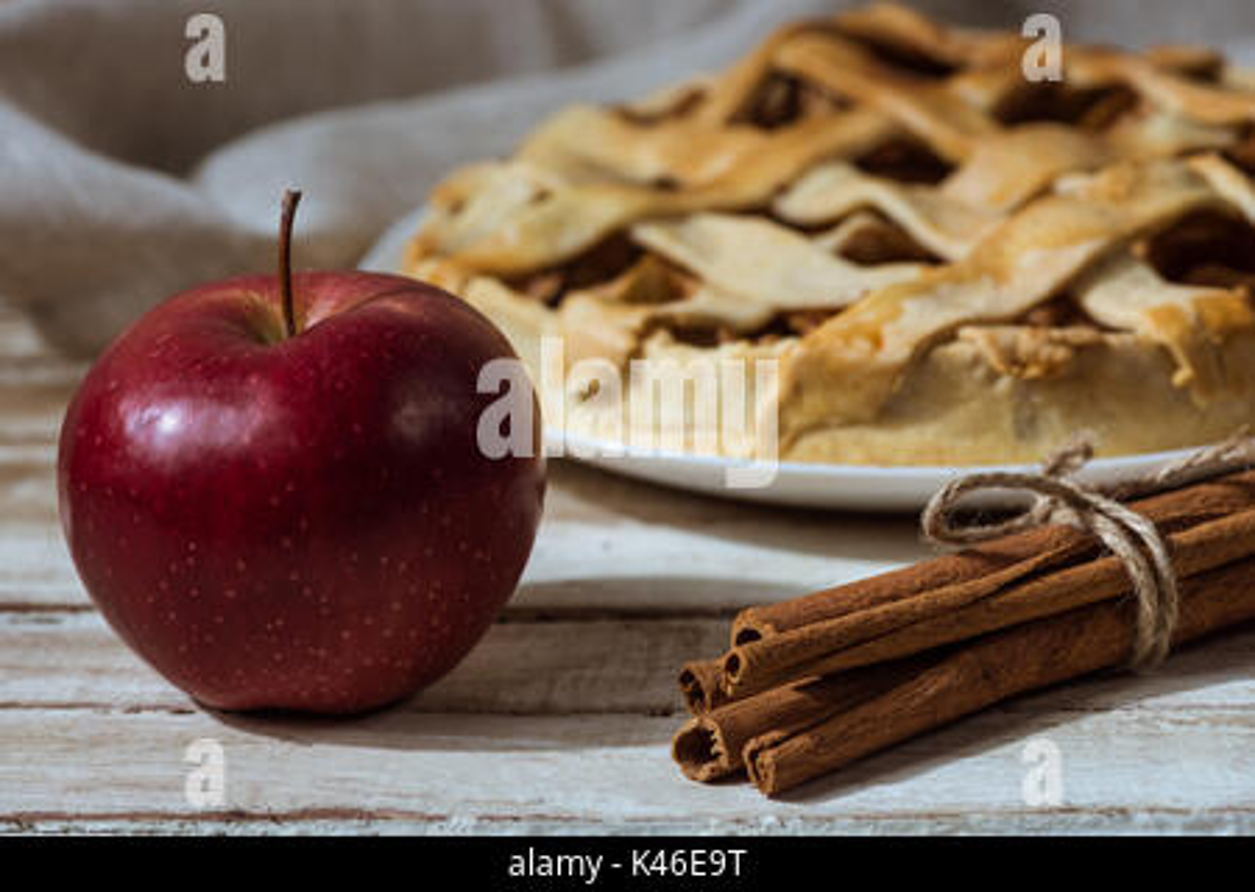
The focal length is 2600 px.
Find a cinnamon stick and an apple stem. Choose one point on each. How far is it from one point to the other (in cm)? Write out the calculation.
Cinnamon stick: pixel (776, 714), depth ≈ 41.9 cm
Apple stem: pixel (288, 260), depth ≈ 43.6 cm
Offset in the image plane ≈ 11.0 cm
Depth offset = 43.6 - 41.9 = 1.7 cm
Total distance = sqrt(offset in the image plane^2 + depth offset^2) = sqrt(11.0^2 + 1.7^2) = 11.1 cm
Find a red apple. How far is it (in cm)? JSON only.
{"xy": [299, 491], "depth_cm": 41.5}
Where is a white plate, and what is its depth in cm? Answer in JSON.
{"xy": [785, 472], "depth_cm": 50.8}
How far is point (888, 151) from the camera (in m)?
0.612
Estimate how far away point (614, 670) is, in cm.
46.2
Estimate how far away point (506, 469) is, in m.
0.436
